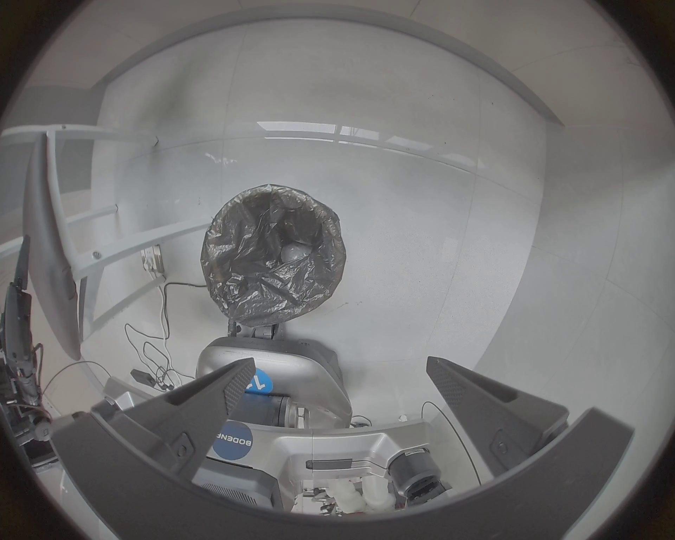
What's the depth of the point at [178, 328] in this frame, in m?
0.62
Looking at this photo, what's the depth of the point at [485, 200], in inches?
20
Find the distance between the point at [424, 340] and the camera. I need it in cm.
73
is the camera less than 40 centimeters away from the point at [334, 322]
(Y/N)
N.
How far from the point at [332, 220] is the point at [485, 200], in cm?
62
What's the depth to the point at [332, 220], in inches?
11
